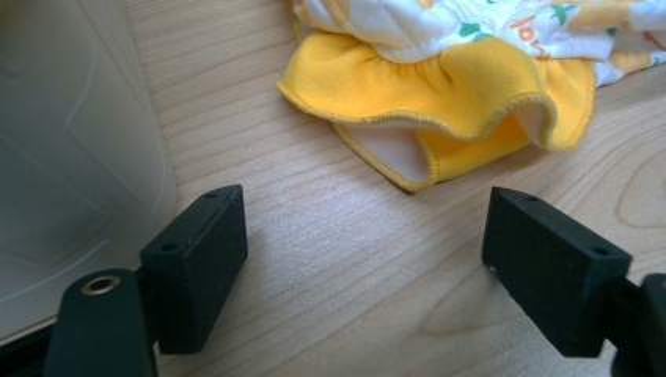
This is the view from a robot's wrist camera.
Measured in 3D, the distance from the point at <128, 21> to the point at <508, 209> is 6.9 inches.
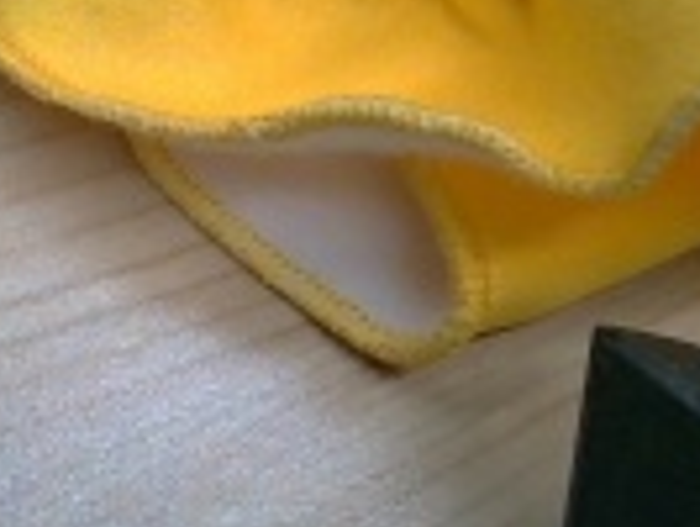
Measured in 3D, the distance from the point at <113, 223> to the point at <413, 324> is 1.3 inches.
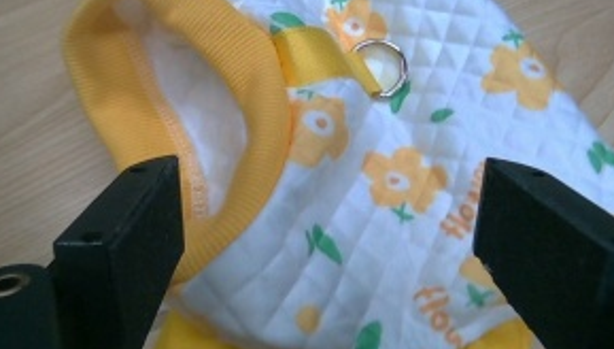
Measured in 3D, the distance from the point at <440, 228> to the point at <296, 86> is 2.5 inches.
